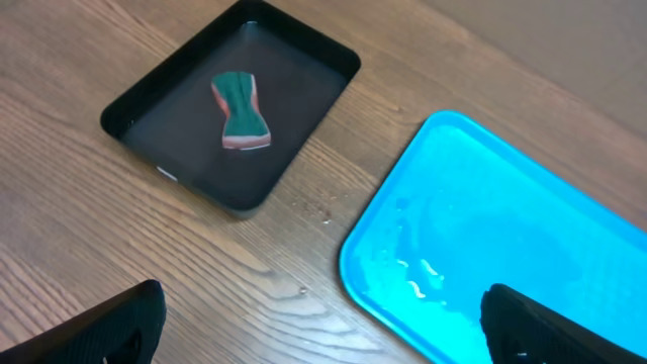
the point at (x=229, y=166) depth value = 363 mm
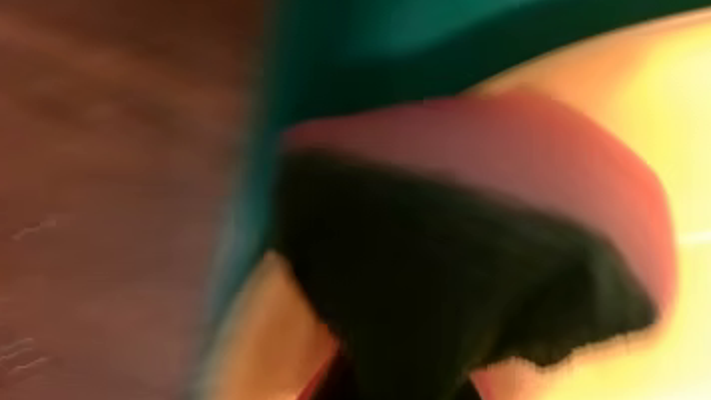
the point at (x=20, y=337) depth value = 146 mm
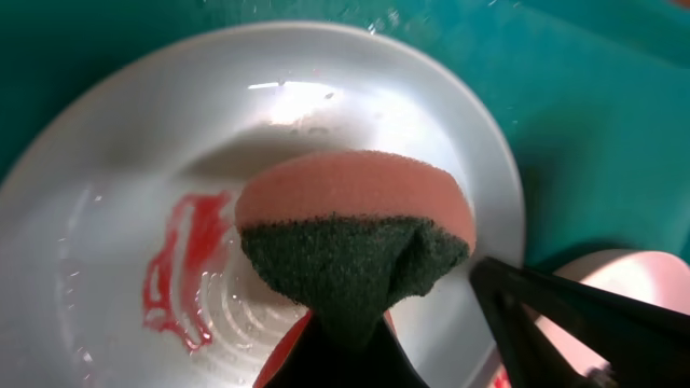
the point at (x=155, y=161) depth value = 113 mm
